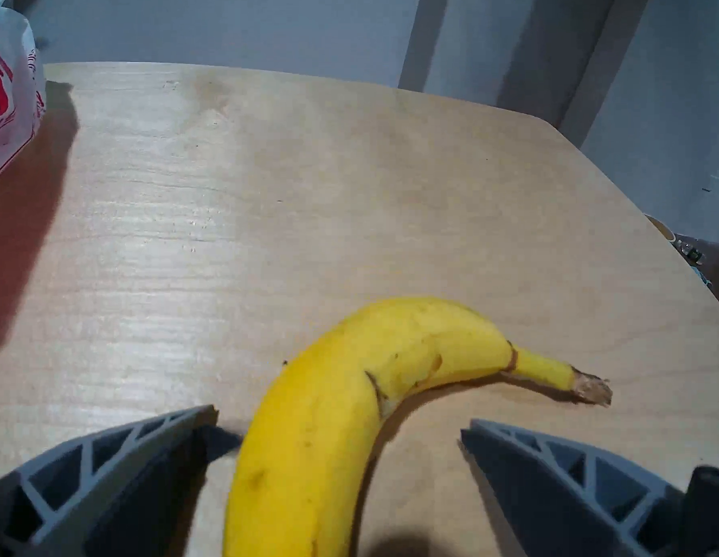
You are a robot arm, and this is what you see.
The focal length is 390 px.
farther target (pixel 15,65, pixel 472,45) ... pixel 472,45
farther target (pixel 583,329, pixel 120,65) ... pixel 120,65
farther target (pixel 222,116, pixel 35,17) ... pixel 35,17
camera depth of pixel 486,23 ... 135.6 centimeters
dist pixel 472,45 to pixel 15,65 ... 156.8 centimeters
